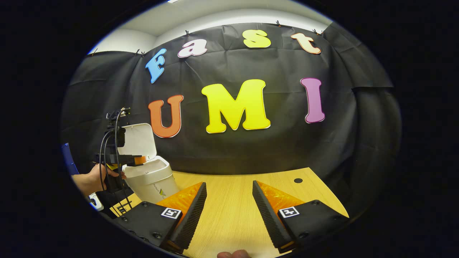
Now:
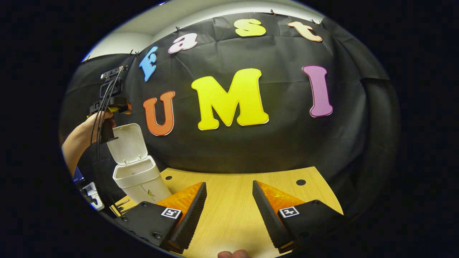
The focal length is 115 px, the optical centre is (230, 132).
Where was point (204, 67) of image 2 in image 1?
[213, 74]
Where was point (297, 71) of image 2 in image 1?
[296, 83]
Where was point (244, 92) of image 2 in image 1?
[250, 100]
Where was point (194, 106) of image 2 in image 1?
[203, 111]
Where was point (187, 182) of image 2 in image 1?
[188, 183]
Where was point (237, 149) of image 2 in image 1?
[241, 151]
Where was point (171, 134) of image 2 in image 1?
[177, 137]
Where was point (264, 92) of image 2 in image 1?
[267, 100]
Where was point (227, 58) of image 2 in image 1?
[235, 67]
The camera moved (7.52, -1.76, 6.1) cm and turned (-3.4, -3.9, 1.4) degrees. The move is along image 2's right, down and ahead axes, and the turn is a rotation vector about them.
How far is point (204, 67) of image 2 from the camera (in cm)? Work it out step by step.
Same point in image 1: (213, 74)
Lens distortion: too large to triangulate
Estimated depth: about 53.3 cm
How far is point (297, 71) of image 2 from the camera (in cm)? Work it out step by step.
Same point in image 1: (296, 83)
Lens distortion: too large to triangulate
Estimated depth: about 43.3 cm
